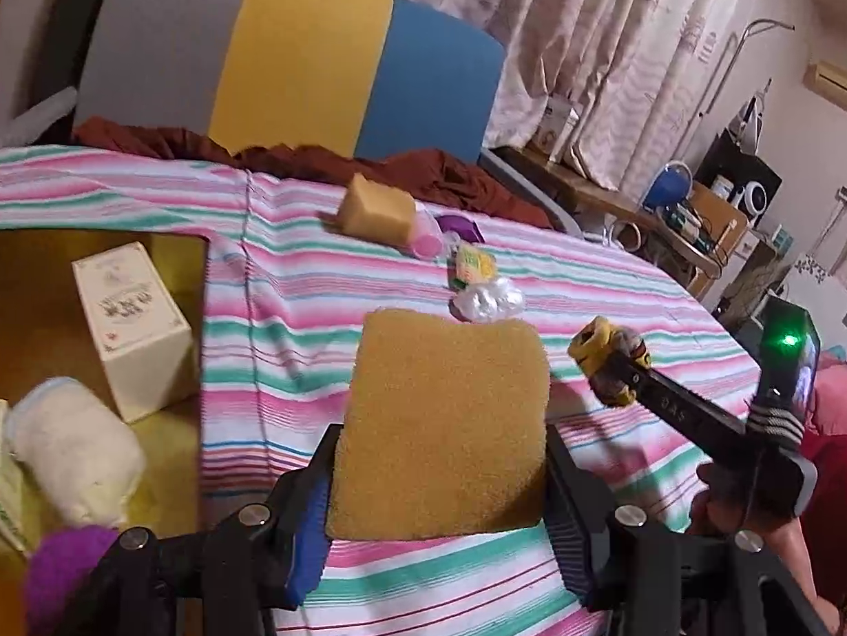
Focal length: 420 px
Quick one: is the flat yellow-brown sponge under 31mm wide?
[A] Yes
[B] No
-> B
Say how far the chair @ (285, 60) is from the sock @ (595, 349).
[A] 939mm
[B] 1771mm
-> A
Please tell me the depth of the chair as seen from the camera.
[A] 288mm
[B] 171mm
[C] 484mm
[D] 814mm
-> D
